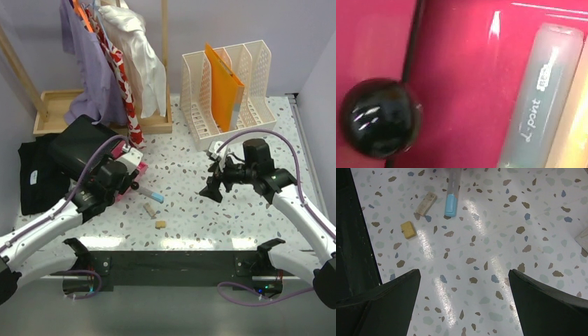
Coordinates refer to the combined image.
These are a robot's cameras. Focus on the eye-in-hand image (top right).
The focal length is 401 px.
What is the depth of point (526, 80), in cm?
19.6
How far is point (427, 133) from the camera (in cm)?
22.1
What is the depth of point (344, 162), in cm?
15.2
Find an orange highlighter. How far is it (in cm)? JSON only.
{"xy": [585, 134], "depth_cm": 18.2}
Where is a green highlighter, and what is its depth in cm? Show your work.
Pixel: (529, 145)
Edge pixels: (507, 133), (550, 147)
Span in the image = sqrt((550 - 507)^2 + (147 - 133)^2) = 45 px
True span: about 2.2 cm
Depth = focal length * true span / span in the image = 401 * 2.2 / 45 = 19.6 cm
